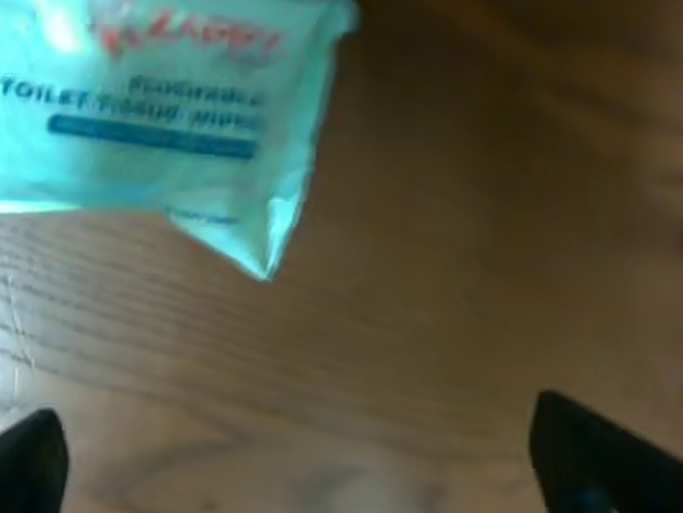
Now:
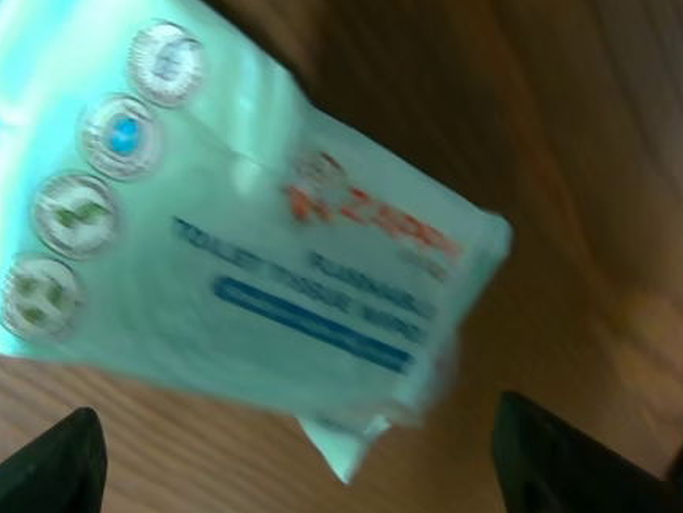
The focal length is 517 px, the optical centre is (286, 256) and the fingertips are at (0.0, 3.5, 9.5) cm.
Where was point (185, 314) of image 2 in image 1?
[29, 152]
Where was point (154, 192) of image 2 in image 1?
out of view
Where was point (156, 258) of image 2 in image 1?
out of view
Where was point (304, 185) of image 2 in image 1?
[107, 19]
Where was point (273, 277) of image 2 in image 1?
[99, 105]
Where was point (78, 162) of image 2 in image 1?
out of view
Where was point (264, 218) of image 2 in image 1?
[79, 58]
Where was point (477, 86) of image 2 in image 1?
out of view
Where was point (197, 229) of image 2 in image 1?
[19, 81]
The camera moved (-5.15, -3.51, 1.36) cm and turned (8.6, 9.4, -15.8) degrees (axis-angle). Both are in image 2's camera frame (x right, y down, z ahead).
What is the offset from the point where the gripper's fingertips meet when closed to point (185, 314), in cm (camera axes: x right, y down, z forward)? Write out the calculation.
In image 1: (29, 152)
Lens distortion: small
Corrected for the turn = (29, 152) rotated by (-8.6, -9.4, 15.8) degrees = (-45, 142)
Disparity in x = -45 − 185 = -230 px
Pixels from centre = -45 − 286 = -331 px
Depth = (focal length × move right − pixels from centre × move ahead) / disparity = (517 × (-5.15) − (-331) × 1.36) / (-230) = (-2662.55 − (-450.16)) / (-230) = -2212.39 / (-230) = 9.6 cm
Right of the camera = (x − centre x) × depth / focal length = (185 − 286) × 9.6 / 517 = -1.9 cm
Down from the camera = (y − centre y) × depth / focal length = (314 − 256) × 9.6 / 517 = 1.1 cm
Offset = (right, down, depth) − fingertips = (-1.9, 1.1, 9.6) − (0.0, 3.5, 9.5) = (-1.9, -2.4, 0.1) cm
Between the fingers? no
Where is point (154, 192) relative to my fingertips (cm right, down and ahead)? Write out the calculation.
In image 1: out of view, so can't triangulate
Depth ≈ 9.2 cm
Right of the camera = (x − centre x) × depth / focal length = (154 − 286) × 9.2 / 517 = -2.3 cm
Down from the camera = (y − centre y) × depth / focal length = (192 − 256) × 9.2 / 517 = -1.1 cm
Offset = (right, down, depth) − fingertips = (-2.3, -1.1, 9.2) − (0.0, 3.5, 9.5) = (-2.3, -4.6, -0.3) cm
Between the fingers? no
